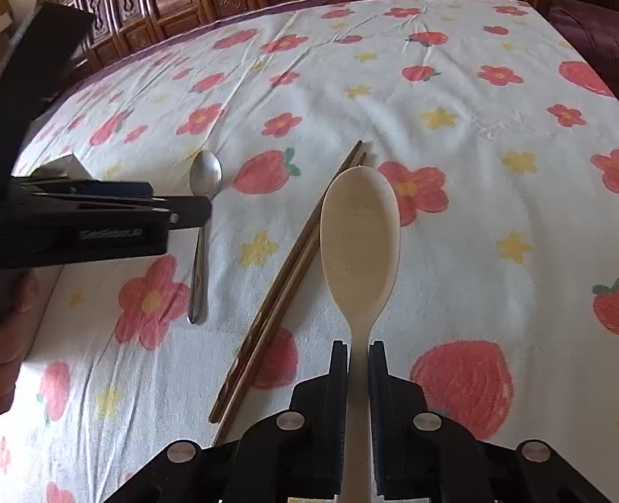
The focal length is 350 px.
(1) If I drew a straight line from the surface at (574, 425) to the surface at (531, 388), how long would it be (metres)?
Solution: 0.030
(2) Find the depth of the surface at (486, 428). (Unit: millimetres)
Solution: 124
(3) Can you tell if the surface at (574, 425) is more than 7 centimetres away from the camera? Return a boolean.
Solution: true
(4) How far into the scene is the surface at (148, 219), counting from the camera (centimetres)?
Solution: 13.2
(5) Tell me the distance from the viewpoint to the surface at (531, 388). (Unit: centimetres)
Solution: 12.7
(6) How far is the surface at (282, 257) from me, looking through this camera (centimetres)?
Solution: 20.8
